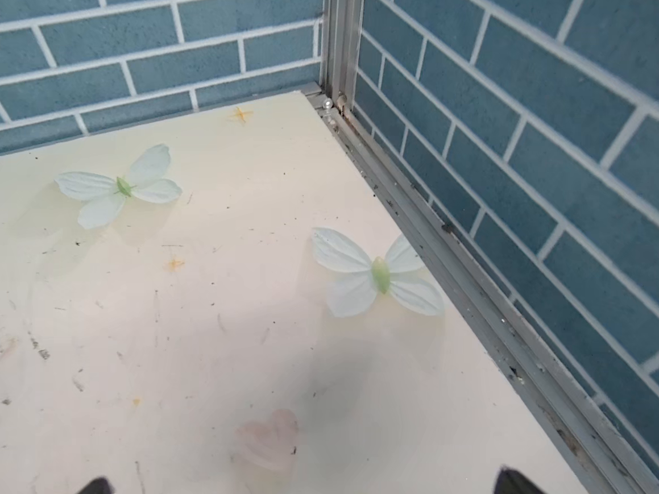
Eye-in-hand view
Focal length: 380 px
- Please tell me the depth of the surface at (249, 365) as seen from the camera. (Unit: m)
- It's about 0.246 m away.
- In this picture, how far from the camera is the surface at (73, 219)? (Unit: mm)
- About 314 mm.
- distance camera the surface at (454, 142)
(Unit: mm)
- Depth: 364 mm.
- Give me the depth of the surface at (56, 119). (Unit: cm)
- It's roughly 39.7 cm from the lens.
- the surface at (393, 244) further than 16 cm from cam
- Yes
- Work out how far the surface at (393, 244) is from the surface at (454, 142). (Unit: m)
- roughly 0.113 m
